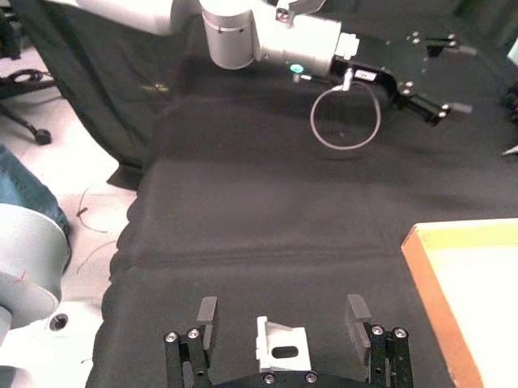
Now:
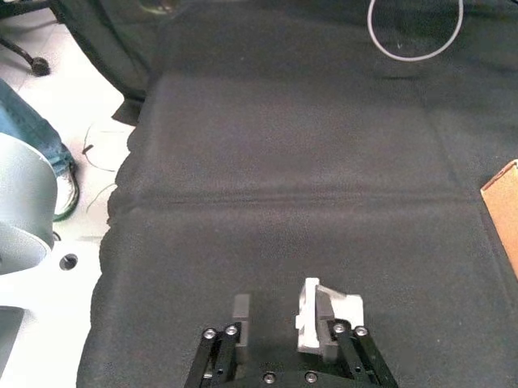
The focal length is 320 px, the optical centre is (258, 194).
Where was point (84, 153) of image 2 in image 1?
[78, 216]
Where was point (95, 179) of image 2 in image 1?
[88, 240]
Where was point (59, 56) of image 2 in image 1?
[61, 127]
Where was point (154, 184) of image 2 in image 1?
[148, 247]
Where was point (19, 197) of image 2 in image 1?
[40, 260]
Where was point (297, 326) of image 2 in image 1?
[257, 358]
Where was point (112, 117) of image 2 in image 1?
[107, 182]
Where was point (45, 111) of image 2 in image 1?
[45, 177]
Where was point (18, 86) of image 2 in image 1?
[20, 154]
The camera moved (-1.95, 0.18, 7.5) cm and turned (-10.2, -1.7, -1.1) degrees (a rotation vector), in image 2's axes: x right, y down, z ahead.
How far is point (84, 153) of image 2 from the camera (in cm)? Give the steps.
Match in image 1: (78, 216)
Lens distortion: small
With the camera's turn undone = (78, 216) rotated by (10.2, 1.7, 1.1) degrees = (90, 156)
Parallax in x = 90 - 84 = 6 px, too small to triangulate
Depth ~ 112.9 cm
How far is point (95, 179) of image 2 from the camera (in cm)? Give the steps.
Match in image 1: (88, 240)
Lens distortion: small
With the camera's turn undone = (88, 240) rotated by (10.2, 1.7, 1.1) degrees = (101, 179)
Parallax in x = 101 - 95 = 6 px, too small to triangulate
Depth ~ 108.0 cm
